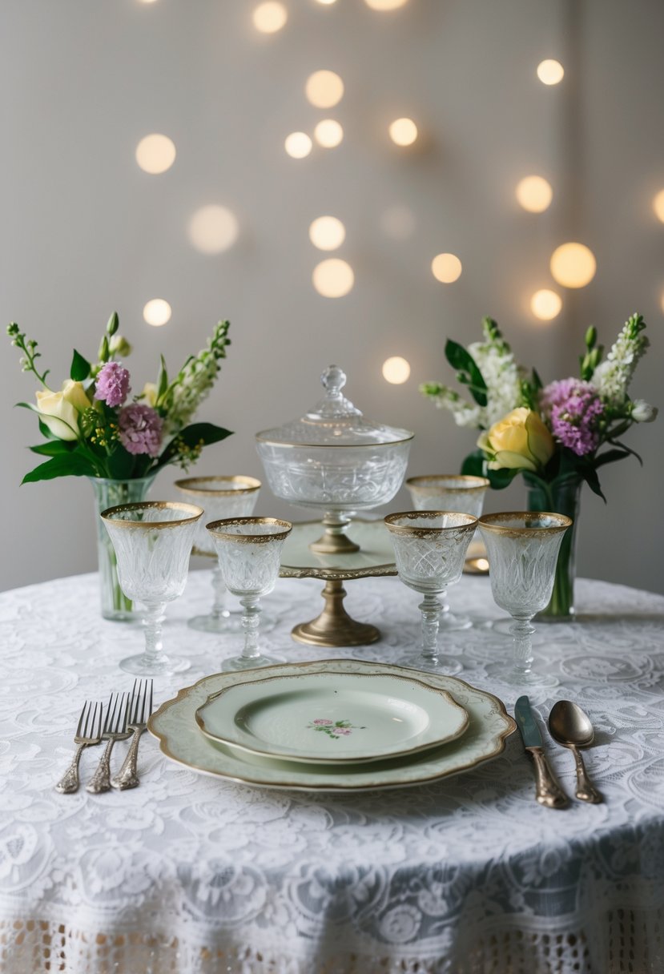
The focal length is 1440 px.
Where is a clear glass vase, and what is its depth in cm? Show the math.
Location: (105, 545)
Endpoints: (113, 619), (117, 481)
Span in the image = sqrt((117 - 113)**2 + (619 - 481)**2) = 138 px
Physical span ~ 14.6 cm
Distance = focal length * physical span / span in the image = 1440 * 14.6 / 138 = 152.3 cm
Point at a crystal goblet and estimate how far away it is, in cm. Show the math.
Location: (152, 569)
Endpoints: (152, 501), (154, 674)
Span in the image = sqrt((154 - 152)**2 + (674 - 501)**2) = 173 px
Physical span ~ 16.0 cm
Distance = focal length * physical span / span in the image = 1440 * 16.0 / 173 = 133.2 cm
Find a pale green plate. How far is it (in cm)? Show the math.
Location: (332, 776)
Endpoints: (148, 726), (507, 735)
Span in the image = sqrt((507 - 148)**2 + (735 - 726)**2) = 359 px
Physical span ~ 28.1 cm
Distance = focal length * physical span / span in the image = 1440 * 28.1 / 359 = 112.7 cm
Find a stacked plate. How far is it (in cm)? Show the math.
Location: (332, 726)
Endpoints: (148, 726), (513, 726)
Span in the image = 513 - 148 = 365 px
Physical span ~ 29.7 cm
Distance = focal length * physical span / span in the image = 1440 * 29.7 / 365 = 117.2 cm
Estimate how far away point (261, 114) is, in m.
1.995
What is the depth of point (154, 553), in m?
1.316
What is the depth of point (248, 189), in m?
2.016
